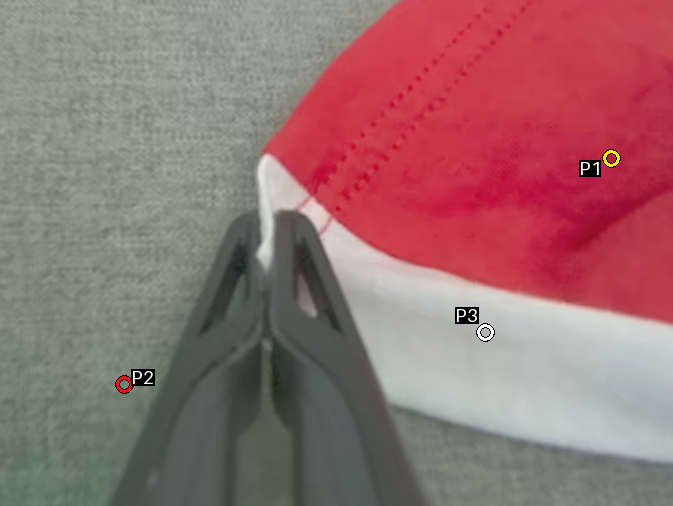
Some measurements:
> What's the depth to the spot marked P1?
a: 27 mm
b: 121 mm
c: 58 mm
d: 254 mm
b: 121 mm
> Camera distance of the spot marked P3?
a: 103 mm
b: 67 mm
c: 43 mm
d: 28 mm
a: 103 mm
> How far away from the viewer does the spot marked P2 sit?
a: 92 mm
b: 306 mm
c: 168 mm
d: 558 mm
a: 92 mm
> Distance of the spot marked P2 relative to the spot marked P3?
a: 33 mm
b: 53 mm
b: 53 mm
